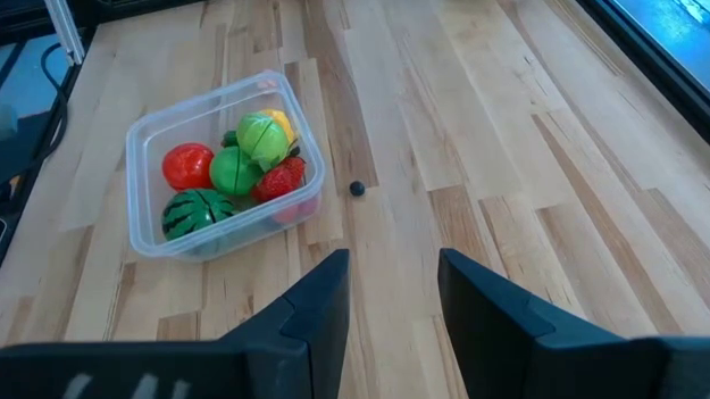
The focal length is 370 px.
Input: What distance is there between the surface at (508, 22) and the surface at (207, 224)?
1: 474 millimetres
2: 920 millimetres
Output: 1: 474 millimetres
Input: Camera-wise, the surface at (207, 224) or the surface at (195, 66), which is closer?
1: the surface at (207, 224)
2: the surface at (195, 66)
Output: 1: the surface at (207, 224)
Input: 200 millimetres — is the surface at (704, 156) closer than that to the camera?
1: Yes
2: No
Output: 2: No
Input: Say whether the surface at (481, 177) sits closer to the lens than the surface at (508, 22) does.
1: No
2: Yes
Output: 2: Yes
